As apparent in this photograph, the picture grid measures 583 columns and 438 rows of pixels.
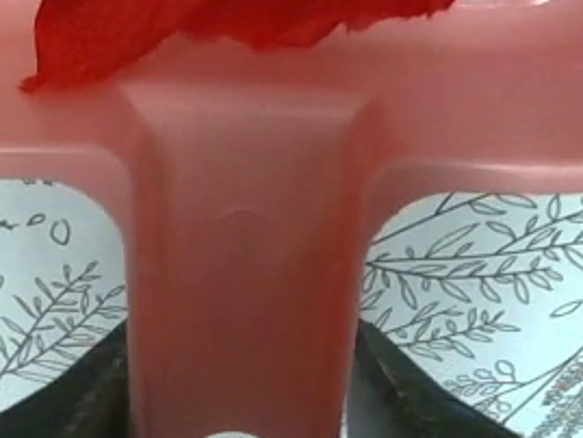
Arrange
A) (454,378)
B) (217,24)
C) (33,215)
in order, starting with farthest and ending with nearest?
1. (454,378)
2. (33,215)
3. (217,24)

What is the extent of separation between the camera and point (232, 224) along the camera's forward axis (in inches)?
3.77

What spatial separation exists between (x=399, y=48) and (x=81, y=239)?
0.198 feet

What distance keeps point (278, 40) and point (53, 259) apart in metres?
0.06

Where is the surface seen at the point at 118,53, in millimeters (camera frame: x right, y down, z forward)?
(-19, -18, 91)

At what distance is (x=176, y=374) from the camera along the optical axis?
106 mm

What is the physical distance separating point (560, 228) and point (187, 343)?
0.226 feet

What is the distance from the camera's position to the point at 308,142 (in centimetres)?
9.2

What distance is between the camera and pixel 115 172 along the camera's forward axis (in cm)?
9.0

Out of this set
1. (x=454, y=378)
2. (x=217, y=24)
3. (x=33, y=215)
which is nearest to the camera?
(x=217, y=24)

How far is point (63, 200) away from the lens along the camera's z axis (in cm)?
13.0

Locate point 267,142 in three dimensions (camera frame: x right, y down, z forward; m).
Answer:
(-0.003, -0.008, 0.092)

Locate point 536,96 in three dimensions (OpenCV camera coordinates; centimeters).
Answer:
(2.8, -1.4, 10.0)

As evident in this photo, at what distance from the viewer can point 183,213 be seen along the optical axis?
0.10 m

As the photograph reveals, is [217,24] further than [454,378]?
No

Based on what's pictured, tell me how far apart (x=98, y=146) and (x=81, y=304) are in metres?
0.06

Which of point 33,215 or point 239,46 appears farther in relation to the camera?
point 33,215

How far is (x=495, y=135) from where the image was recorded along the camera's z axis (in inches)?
3.73

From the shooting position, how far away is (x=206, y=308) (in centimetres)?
10.1

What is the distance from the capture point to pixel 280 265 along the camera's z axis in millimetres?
99

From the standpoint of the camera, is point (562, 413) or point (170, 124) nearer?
point (170, 124)

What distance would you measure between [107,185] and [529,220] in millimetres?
76

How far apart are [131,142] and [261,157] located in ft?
0.05
